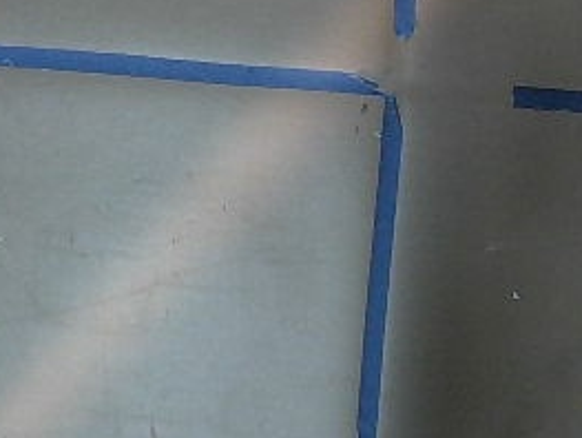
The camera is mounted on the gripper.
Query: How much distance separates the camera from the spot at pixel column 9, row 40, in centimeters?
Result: Roughly 50.3 cm from the viewpoint.
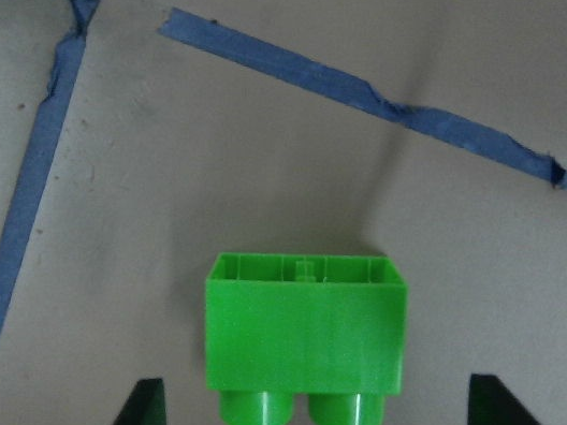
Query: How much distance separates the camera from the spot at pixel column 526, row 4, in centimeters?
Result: Roughly 16.8 cm from the viewpoint.
